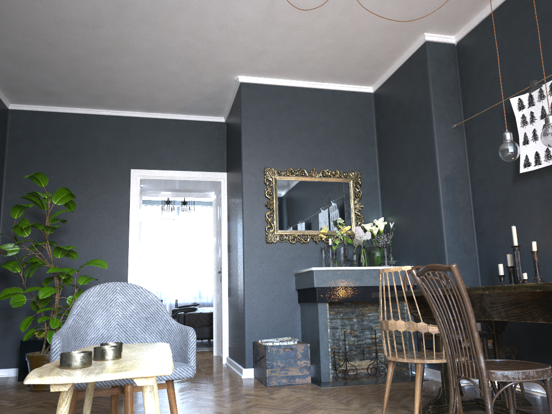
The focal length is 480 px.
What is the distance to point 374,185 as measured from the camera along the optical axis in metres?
5.13

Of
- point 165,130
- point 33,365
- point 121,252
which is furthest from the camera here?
point 165,130

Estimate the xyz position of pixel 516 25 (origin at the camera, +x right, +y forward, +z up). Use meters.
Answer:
(1.82, 3.61, 1.43)

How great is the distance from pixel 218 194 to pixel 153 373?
5.64 meters

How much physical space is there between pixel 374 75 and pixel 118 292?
12.0ft

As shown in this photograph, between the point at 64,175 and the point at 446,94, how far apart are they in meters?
4.18

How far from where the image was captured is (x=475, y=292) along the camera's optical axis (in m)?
2.08

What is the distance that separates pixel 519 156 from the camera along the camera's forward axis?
3556 millimetres

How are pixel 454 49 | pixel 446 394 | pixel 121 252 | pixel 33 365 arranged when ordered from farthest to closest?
1. pixel 121 252
2. pixel 454 49
3. pixel 33 365
4. pixel 446 394

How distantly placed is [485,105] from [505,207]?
0.88 m

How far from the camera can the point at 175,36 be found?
4191 mm

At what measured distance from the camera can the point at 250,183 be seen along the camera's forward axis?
4.81 m

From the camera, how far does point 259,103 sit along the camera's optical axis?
196 inches

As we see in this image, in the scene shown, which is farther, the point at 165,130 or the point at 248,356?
the point at 165,130

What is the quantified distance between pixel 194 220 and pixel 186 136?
14.9ft

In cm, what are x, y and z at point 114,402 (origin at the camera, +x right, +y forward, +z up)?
(-79, 234, -92)

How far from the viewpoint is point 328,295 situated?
13.7ft

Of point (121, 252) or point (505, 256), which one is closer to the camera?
point (505, 256)

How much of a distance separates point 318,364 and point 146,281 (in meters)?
6.48

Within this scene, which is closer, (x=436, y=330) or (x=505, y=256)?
(x=436, y=330)

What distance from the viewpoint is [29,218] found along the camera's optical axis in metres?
5.32

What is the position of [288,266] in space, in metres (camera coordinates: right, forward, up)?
(0.13, 4.74, -0.51)

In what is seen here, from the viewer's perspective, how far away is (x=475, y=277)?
13.0 feet
